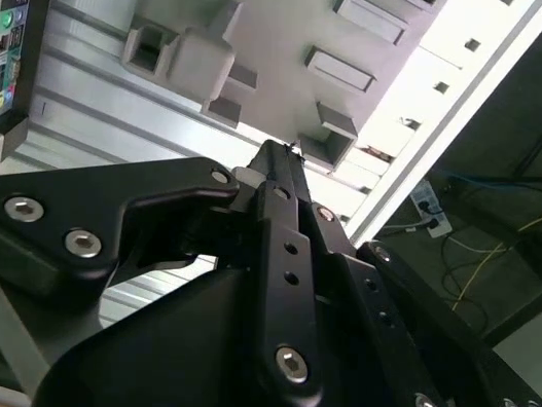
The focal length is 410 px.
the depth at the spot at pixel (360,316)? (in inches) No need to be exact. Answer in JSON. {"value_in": 3}
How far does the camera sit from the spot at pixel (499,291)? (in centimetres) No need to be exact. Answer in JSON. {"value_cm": 162}
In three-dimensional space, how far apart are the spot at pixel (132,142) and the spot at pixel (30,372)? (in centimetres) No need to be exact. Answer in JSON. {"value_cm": 34}
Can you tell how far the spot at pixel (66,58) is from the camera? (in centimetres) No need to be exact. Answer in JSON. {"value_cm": 34}
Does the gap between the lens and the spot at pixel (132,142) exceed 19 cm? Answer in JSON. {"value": true}
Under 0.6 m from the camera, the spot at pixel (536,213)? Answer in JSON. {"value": false}
